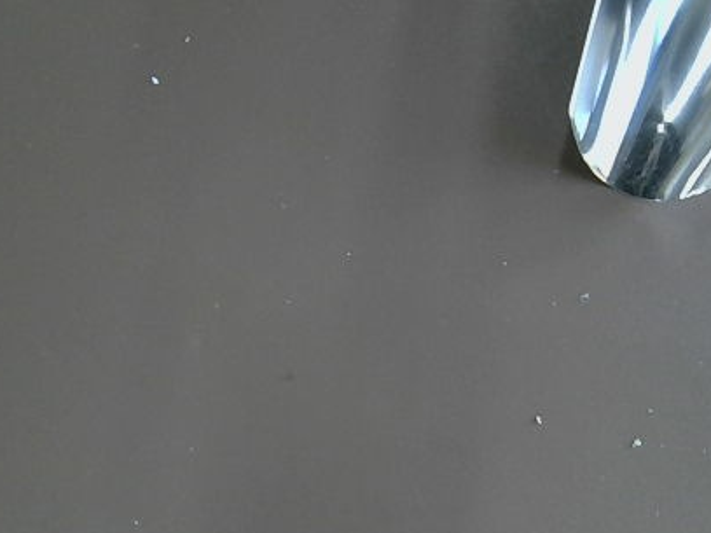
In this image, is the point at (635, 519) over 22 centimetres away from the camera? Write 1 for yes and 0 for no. 1
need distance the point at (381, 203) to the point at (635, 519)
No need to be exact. 17 centimetres
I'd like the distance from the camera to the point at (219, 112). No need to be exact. 37 centimetres
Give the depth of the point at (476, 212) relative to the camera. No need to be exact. 34 centimetres
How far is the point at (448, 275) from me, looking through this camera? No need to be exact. 34 centimetres
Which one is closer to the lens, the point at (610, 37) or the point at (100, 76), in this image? The point at (610, 37)
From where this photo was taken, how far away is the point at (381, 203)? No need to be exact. 35 centimetres
